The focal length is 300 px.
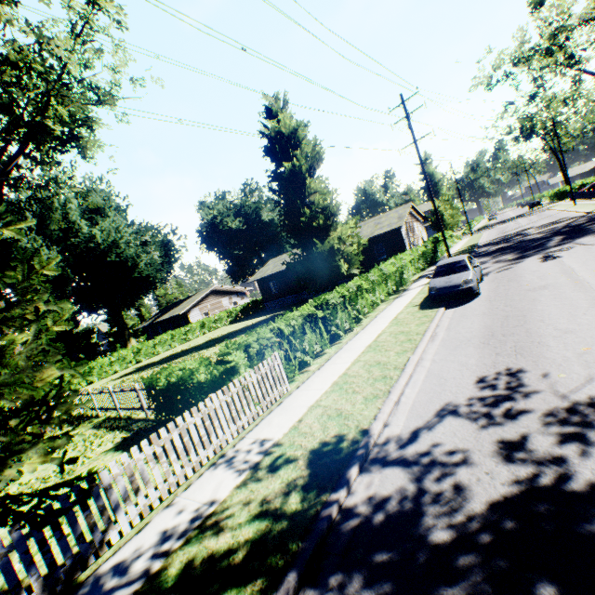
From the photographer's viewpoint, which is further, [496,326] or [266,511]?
[496,326]

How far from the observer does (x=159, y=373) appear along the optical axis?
1036cm

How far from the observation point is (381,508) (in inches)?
159

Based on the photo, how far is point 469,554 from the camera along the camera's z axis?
312 centimetres

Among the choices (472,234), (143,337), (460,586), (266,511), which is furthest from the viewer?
(143,337)

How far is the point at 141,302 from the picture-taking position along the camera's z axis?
62250 millimetres

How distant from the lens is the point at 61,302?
526 centimetres

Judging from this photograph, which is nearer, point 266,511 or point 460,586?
point 460,586

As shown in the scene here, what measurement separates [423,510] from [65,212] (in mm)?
43262

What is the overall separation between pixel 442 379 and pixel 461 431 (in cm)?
200

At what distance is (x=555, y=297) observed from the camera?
30.9ft

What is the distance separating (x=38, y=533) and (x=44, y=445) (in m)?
1.21

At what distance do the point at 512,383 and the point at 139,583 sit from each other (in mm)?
6925

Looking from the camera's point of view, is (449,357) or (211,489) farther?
(449,357)

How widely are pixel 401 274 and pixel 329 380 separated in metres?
14.5

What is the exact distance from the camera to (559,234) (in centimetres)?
2092

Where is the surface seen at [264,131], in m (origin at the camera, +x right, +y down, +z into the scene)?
(-3.36, -16.88, 30.27)

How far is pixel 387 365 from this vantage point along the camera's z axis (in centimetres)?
840

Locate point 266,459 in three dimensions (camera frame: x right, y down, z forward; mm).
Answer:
(-616, 3210, 5887)

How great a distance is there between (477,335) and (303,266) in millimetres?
20574

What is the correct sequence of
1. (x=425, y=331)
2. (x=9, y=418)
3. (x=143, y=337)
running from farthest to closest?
(x=143, y=337), (x=425, y=331), (x=9, y=418)

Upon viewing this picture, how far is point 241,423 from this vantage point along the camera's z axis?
24.9 ft

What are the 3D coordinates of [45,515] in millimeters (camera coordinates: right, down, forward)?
(-3762, 3249, 4434)
